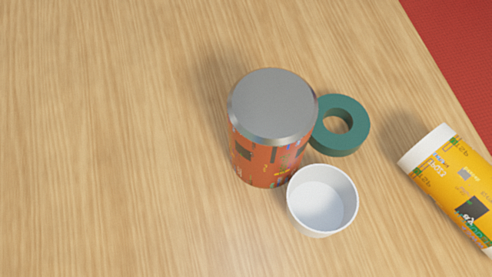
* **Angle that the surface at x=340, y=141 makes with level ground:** 0°
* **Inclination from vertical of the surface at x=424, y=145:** 58°
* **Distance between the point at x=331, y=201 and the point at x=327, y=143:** 58 millimetres
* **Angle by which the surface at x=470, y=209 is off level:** 56°
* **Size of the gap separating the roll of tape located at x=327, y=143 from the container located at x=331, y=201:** 29 millimetres
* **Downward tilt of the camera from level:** 64°
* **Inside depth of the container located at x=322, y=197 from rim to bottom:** 36 millimetres
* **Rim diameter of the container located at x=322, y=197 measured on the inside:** 62 millimetres
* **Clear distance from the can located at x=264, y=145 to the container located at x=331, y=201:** 5 millimetres
